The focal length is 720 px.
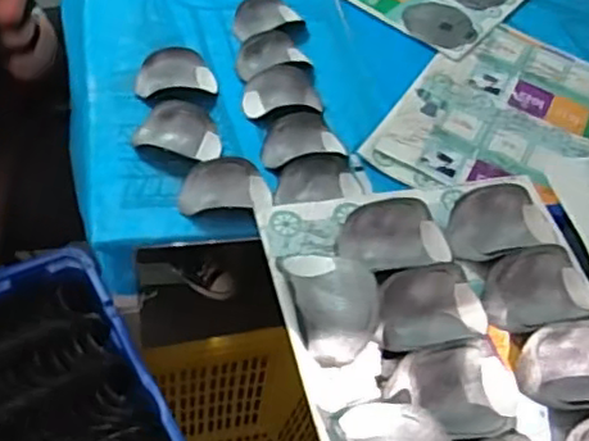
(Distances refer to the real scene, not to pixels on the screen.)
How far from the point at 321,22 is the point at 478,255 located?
0.730m

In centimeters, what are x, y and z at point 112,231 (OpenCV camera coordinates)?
(-26.8, 1.6, 105.0)

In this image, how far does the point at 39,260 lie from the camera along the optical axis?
126.1 centimetres

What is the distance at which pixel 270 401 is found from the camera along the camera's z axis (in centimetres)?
163.3

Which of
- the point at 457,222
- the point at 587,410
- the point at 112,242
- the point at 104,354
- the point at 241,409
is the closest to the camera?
the point at 587,410

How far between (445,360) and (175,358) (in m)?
0.765

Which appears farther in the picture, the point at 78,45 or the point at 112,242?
the point at 78,45

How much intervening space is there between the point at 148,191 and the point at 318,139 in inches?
11.73

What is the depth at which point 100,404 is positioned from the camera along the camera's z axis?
3.712 feet

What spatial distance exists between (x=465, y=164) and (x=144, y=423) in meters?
0.674

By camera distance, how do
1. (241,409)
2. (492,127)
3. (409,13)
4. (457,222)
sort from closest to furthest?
(457,222) → (492,127) → (409,13) → (241,409)

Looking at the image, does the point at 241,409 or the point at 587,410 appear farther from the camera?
the point at 241,409

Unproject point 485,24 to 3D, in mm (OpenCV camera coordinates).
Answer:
(392, -402, 1486)

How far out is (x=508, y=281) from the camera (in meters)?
0.860

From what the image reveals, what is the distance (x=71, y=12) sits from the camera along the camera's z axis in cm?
145.7

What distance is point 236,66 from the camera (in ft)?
4.278

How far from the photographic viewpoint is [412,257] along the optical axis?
87.7cm

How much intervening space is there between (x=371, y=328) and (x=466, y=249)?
0.593 feet

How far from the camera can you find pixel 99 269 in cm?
125.0

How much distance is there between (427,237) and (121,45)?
725 mm

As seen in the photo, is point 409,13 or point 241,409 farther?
point 241,409

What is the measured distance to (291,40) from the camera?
1352 millimetres

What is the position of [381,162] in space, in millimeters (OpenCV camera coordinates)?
(147, -98, 1213)
